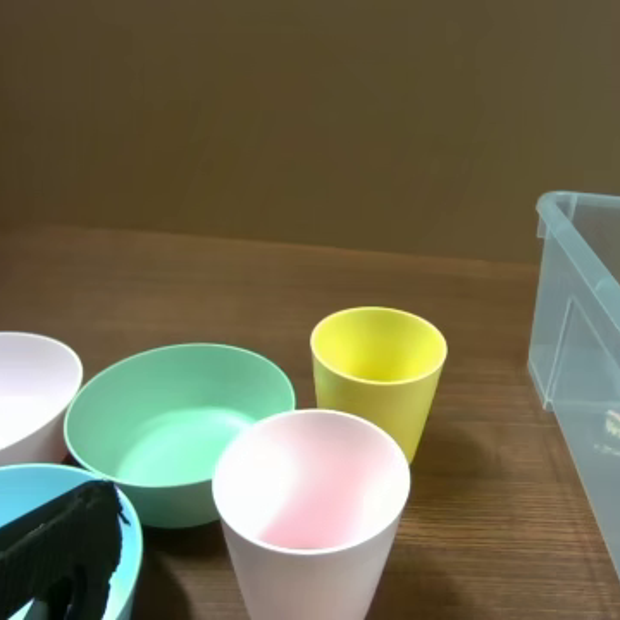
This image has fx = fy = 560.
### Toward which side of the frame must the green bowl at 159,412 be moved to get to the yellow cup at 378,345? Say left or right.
right

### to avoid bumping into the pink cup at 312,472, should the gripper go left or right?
right

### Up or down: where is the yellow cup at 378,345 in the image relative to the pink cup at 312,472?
up

